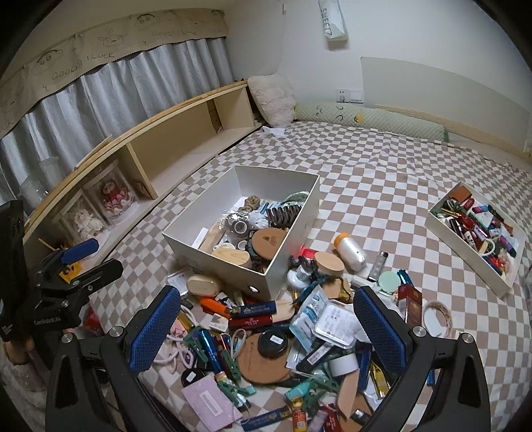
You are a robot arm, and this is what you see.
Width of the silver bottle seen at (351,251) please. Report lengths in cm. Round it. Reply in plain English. In reality, the silver bottle seen at (351,251) is 5 cm wide.
